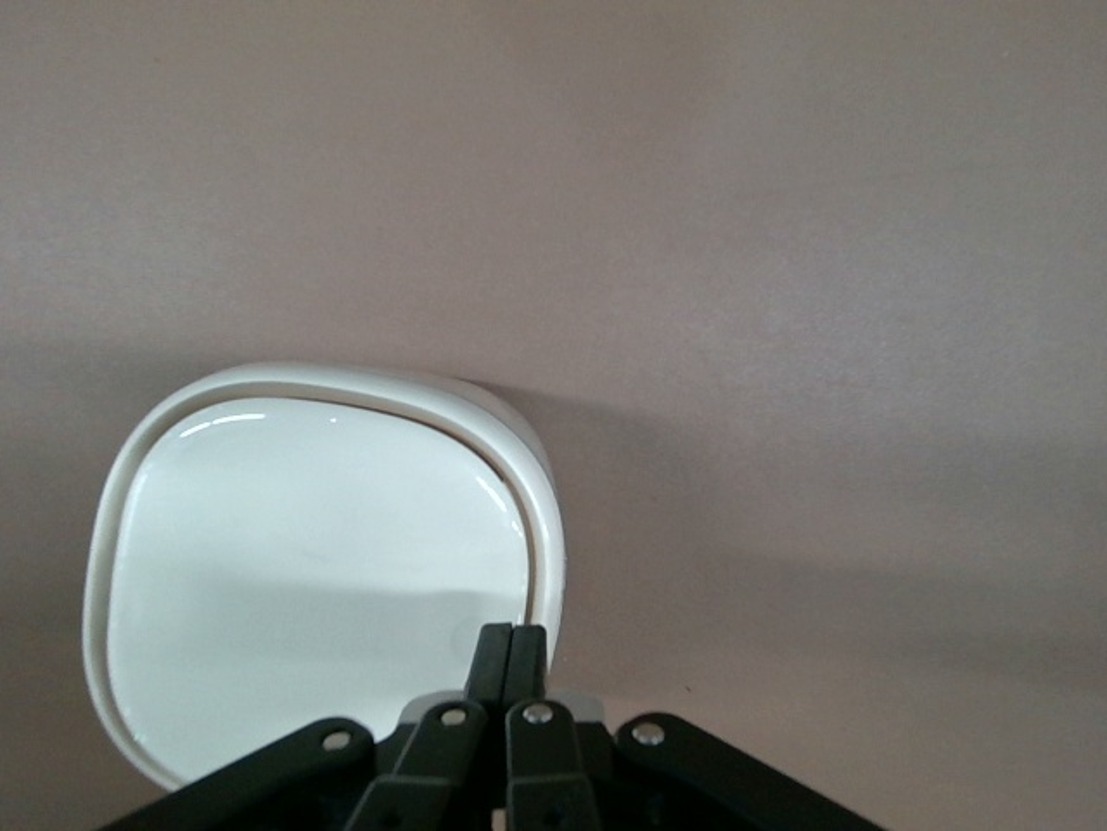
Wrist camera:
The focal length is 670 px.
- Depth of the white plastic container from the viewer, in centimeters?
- 17.8 cm
